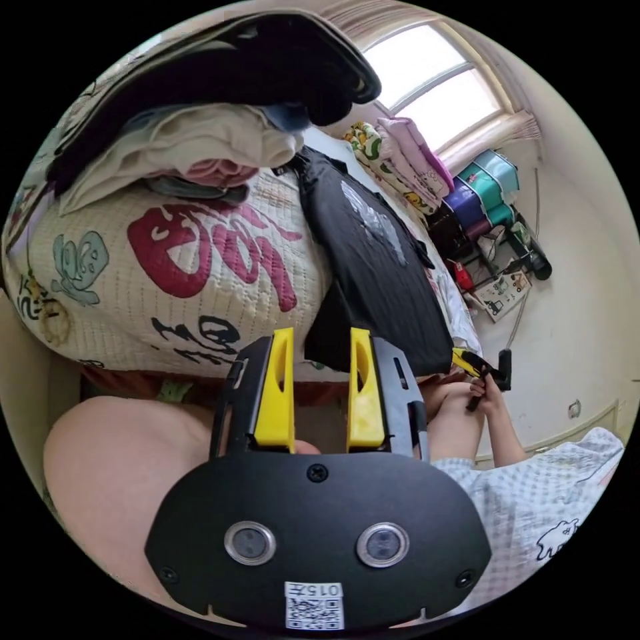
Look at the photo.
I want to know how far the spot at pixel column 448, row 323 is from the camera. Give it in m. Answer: 0.739 m.
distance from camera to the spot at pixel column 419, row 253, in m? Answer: The depth is 0.759 m.
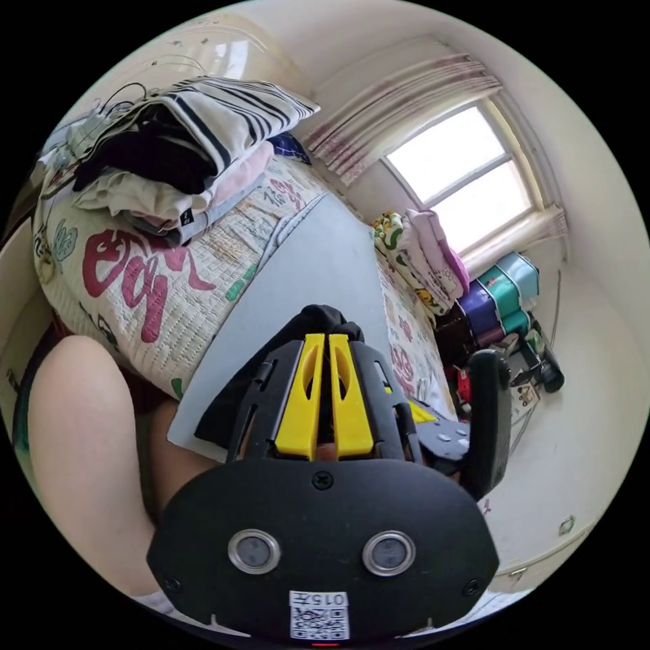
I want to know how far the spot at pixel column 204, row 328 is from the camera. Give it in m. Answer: 0.256 m.
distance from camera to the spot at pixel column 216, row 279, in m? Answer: The depth is 0.317 m.
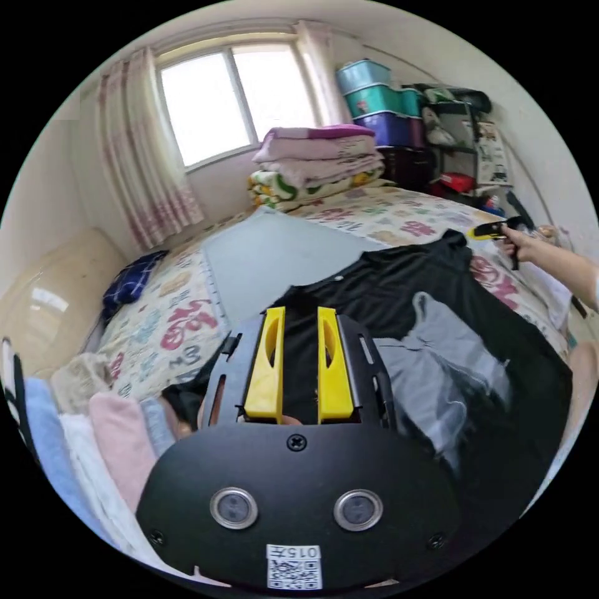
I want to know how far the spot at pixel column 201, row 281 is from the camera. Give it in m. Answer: 0.670 m.
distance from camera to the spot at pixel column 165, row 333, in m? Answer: The depth is 0.479 m.
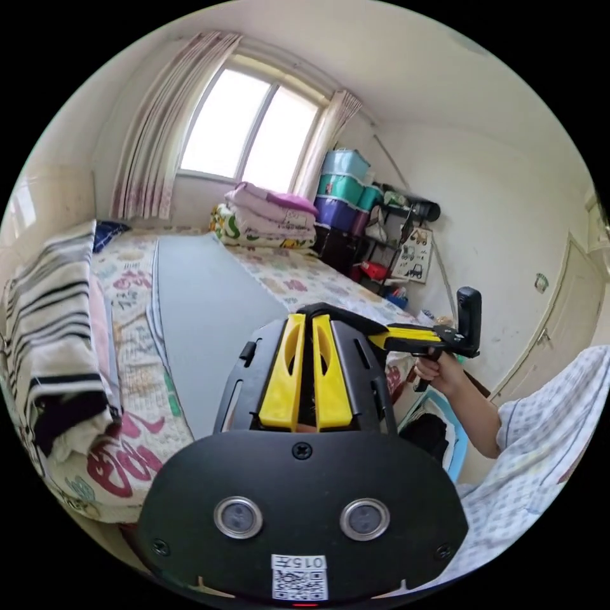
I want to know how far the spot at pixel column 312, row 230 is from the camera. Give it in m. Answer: 1.839 m.
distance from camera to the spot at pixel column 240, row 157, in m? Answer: The depth is 1.689 m.
